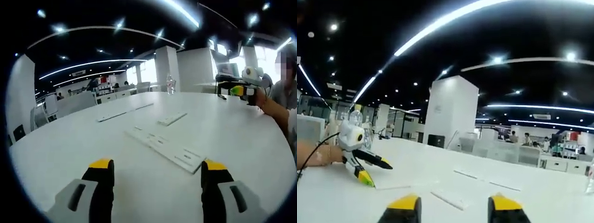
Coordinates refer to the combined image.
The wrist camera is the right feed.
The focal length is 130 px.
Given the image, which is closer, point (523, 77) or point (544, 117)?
point (523, 77)

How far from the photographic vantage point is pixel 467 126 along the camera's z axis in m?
3.609

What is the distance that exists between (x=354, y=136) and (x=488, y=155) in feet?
3.912

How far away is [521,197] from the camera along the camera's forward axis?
0.271 metres

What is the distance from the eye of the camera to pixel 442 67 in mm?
3542

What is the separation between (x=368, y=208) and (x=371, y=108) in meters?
6.664

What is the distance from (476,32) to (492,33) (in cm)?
30.8

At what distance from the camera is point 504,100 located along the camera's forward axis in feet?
16.132

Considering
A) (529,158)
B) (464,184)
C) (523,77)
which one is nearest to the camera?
(464,184)

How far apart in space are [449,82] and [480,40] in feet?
4.834

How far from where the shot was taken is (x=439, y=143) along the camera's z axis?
116.95 inches

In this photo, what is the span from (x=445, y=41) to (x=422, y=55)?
2.762ft

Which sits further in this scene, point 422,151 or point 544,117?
point 544,117

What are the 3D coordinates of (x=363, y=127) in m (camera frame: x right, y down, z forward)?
(-0.422, 0.065, 0.572)

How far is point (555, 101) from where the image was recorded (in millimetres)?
3533

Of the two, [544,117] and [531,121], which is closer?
[544,117]

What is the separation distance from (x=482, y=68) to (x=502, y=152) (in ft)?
9.300

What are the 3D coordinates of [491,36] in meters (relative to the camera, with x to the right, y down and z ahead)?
(0.864, -1.531, 2.181)

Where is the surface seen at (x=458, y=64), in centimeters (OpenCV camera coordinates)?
(33.4, -125.9, 331.8)

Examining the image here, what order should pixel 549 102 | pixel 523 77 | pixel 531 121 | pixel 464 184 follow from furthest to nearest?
pixel 531 121
pixel 549 102
pixel 523 77
pixel 464 184

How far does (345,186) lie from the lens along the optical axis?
0.201m

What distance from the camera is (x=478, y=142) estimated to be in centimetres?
131.6

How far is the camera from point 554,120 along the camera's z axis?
15.128ft
